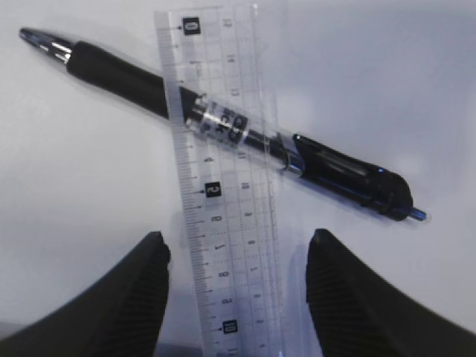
* **end effector aim correction toward the ruler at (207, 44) (centimetres):** 0.8 to the left, 6.0 up
* **left-right and up-down from the gripper's centerline to the pen (centimetres):** 4.7 to the right, 1.3 up
